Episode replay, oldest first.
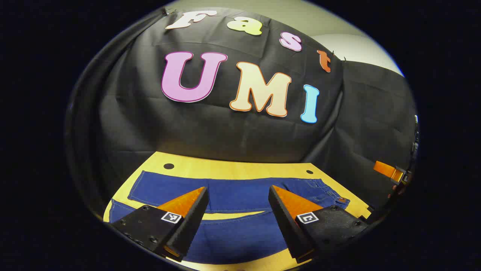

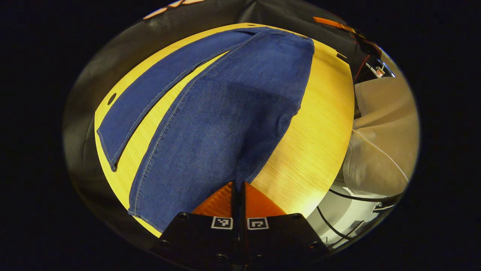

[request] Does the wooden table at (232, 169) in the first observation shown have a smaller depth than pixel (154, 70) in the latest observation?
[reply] no
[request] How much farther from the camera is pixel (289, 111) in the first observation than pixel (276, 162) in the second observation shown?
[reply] 44.9 cm
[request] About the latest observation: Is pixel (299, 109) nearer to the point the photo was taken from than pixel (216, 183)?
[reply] no
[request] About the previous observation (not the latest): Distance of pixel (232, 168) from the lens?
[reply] approximately 58.5 cm
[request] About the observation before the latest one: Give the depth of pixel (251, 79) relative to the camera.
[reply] approximately 50.0 cm
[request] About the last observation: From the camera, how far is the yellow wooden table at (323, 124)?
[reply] approximately 16.9 cm
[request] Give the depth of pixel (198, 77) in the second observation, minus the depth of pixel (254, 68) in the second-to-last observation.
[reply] -28.2 cm
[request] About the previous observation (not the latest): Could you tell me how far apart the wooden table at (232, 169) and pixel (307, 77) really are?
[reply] approximately 72.4 cm
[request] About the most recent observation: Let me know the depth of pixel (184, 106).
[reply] approximately 18.1 cm
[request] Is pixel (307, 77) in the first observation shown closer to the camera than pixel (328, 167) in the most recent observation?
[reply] no
